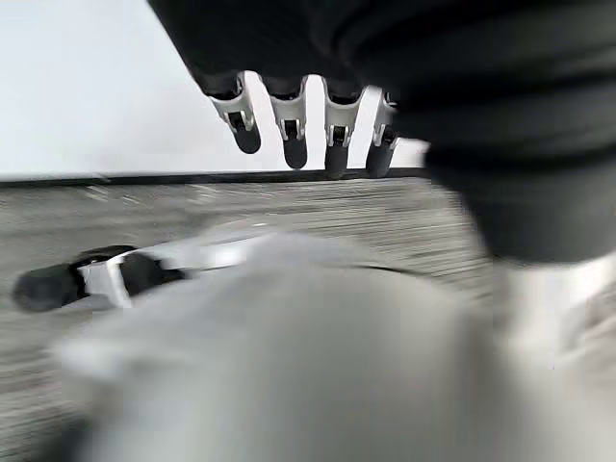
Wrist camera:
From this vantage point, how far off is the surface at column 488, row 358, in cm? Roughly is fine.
11 cm

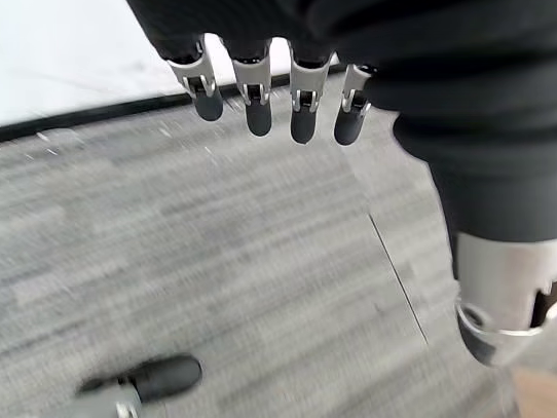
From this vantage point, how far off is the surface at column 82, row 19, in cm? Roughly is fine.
42 cm

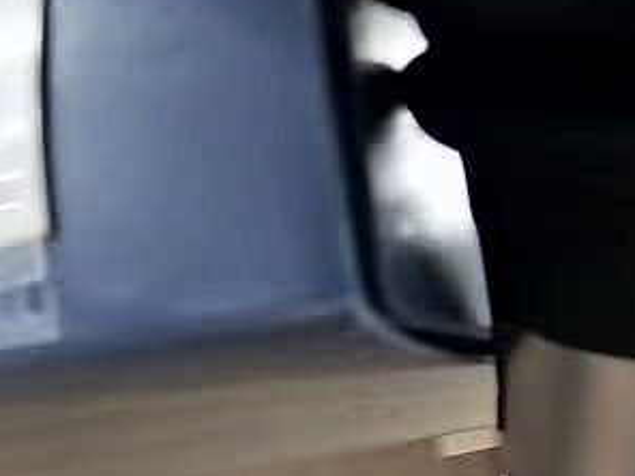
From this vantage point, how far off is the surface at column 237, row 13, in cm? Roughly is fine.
6 cm

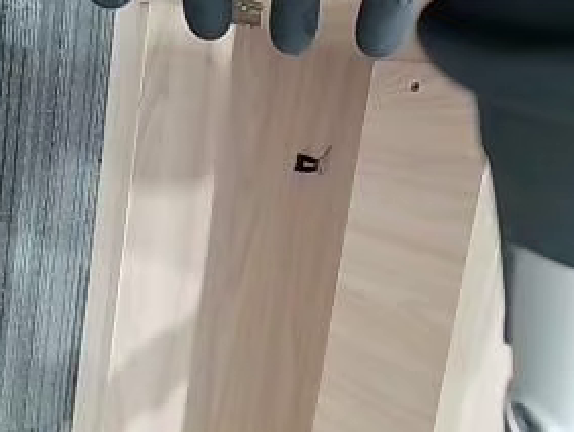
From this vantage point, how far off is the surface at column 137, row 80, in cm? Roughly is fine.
61 cm

